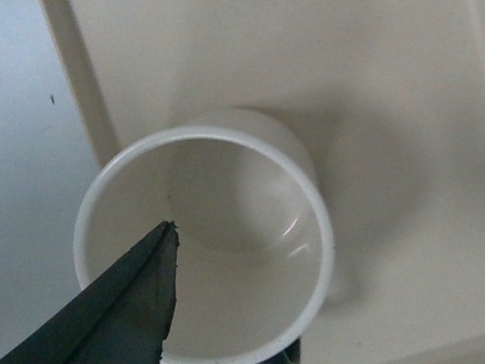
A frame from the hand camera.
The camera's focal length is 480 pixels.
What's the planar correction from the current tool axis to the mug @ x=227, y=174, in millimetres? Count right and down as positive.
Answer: (-54, 80)
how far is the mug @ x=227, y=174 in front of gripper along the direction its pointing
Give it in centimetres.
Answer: 12.4
